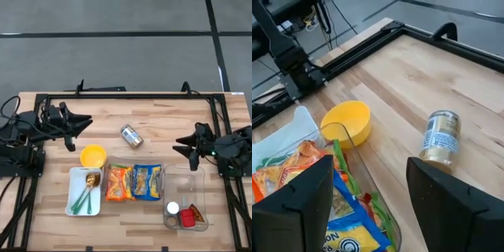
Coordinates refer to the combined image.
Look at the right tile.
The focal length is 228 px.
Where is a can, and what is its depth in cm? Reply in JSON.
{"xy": [439, 137], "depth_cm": 37.5}
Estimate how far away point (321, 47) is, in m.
2.94
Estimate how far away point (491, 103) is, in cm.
44.9
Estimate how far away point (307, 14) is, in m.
1.12
